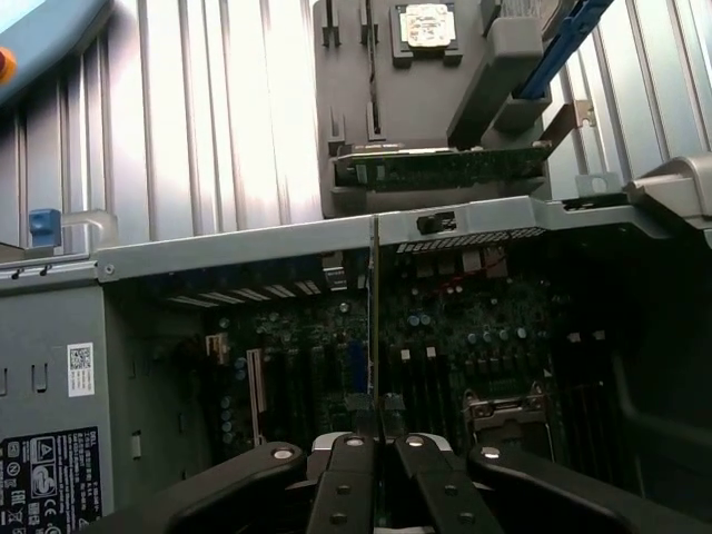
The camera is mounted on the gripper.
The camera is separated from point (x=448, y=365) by 358 mm.
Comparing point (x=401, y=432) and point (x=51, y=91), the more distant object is point (x=51, y=91).
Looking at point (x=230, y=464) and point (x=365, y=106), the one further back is point (x=365, y=106).
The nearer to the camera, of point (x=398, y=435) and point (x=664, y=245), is point (x=398, y=435).
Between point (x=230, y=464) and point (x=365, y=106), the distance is 366 mm.
